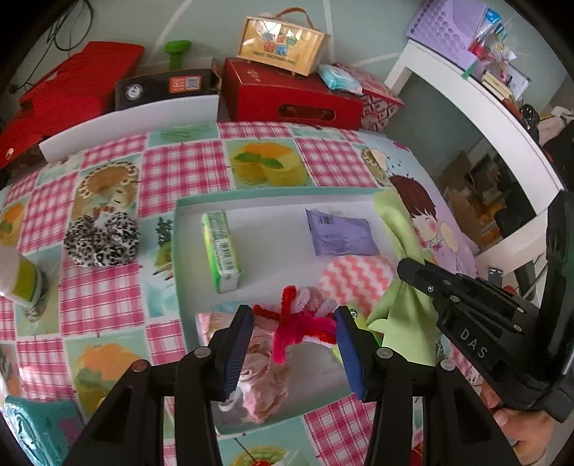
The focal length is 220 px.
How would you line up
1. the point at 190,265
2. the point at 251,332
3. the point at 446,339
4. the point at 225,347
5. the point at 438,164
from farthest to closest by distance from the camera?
the point at 438,164 > the point at 446,339 > the point at 190,265 > the point at 251,332 > the point at 225,347

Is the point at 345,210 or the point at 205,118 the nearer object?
the point at 345,210

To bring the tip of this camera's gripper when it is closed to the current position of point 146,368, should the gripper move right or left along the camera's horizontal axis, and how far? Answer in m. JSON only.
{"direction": "left", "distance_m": 0.054}

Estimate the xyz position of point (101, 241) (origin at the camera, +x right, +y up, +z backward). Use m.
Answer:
(-0.192, 0.011, -0.162)

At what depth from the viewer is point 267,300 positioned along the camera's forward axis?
0.692 feet

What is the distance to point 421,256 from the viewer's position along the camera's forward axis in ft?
0.51

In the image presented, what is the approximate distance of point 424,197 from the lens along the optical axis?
372 mm

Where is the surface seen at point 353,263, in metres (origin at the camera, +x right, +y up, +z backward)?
(0.068, -0.012, -0.233)

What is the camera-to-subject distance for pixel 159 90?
0.25 metres

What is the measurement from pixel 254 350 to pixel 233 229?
0.436 feet

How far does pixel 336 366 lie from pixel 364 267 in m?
0.11

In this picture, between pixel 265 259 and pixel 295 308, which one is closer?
pixel 295 308

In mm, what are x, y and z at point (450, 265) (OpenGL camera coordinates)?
(275, -23, -308)

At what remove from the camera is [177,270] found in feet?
0.58

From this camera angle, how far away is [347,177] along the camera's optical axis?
1.094 ft

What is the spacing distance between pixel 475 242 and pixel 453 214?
0.412 feet

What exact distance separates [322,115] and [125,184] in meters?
0.43

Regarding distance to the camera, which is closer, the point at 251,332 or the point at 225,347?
the point at 225,347

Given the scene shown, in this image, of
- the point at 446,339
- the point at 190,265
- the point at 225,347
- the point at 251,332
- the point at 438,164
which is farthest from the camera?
the point at 438,164

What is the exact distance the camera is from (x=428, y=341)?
0.460ft

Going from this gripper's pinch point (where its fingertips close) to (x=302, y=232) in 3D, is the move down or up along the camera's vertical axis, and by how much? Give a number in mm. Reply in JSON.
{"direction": "up", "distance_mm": 58}

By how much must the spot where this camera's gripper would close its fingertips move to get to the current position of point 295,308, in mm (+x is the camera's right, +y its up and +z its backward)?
(3, 4, 14)

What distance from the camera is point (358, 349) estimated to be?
0.08 m

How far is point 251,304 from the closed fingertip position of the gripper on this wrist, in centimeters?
8.4

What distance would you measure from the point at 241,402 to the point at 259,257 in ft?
0.47

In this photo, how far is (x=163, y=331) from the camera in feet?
0.56

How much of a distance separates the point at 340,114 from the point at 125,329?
58.3cm
